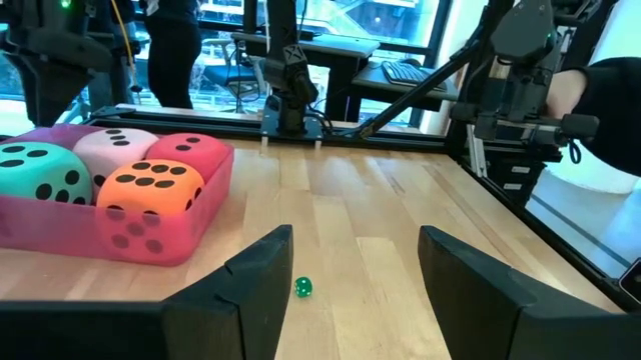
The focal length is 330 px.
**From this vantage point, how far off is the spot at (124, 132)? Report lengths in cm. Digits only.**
41

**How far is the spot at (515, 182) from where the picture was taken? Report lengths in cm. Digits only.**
80

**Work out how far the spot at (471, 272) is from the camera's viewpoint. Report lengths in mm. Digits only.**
74

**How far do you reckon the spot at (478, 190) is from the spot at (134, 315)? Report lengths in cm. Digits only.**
65

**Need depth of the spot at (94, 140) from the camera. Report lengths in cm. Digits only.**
38

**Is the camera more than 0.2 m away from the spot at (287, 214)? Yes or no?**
yes

